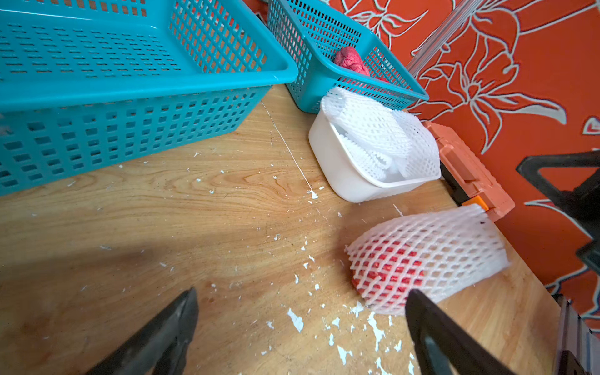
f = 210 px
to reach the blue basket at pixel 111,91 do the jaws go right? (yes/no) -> no
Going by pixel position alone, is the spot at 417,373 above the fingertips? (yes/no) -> no
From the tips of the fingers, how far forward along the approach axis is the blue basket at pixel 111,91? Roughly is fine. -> around 50 millimeters
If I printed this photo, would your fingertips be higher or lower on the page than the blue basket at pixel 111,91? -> lower
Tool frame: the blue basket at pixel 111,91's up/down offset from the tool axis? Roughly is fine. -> up by 78 millimeters
